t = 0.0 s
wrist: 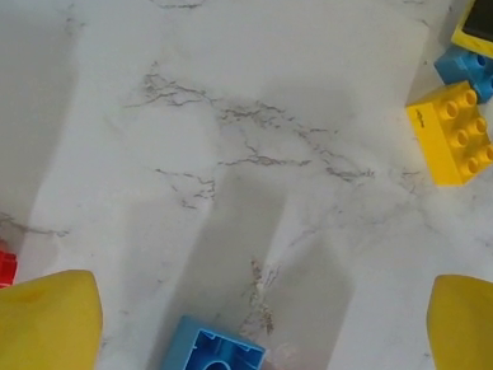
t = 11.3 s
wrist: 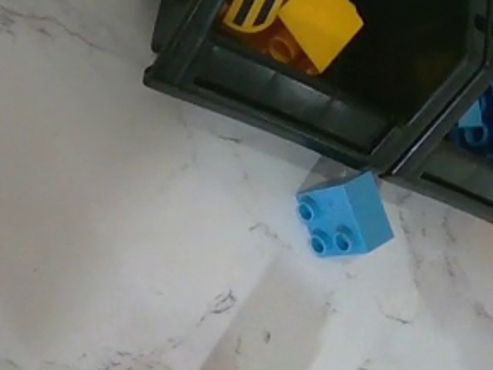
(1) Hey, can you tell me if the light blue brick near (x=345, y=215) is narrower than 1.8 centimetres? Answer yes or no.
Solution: No
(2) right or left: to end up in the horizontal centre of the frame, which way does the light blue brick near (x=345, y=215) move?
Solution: Left
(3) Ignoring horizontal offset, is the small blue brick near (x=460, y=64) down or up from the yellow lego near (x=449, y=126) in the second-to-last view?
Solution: Up
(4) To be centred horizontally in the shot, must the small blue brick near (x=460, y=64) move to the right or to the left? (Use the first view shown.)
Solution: Left
